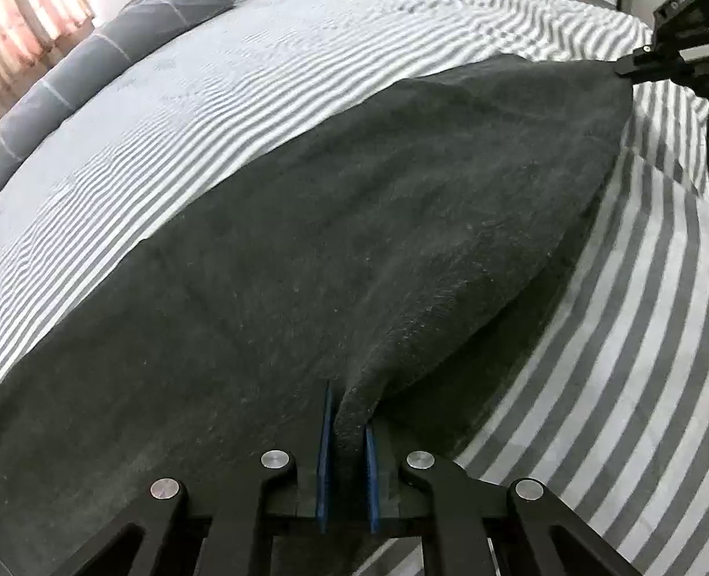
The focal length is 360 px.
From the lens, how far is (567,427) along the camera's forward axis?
0.115 metres

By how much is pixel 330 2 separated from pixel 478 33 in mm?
389

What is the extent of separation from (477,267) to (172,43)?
3.310 feet

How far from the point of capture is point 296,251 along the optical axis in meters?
0.179

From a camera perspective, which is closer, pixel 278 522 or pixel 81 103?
pixel 278 522

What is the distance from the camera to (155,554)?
43 millimetres

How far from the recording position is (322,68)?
31.5 cm

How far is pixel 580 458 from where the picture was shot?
0.107 meters

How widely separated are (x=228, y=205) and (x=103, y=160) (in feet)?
0.928

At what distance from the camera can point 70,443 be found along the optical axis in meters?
0.143

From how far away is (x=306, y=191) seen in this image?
0.201 m

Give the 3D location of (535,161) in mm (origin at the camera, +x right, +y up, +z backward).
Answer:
(105, 74, -180)

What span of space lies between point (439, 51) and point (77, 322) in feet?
1.276

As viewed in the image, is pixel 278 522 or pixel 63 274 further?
pixel 63 274

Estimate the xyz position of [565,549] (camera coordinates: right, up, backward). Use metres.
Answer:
(0.043, -0.052, -0.048)

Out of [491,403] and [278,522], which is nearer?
[278,522]

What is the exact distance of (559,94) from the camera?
208mm
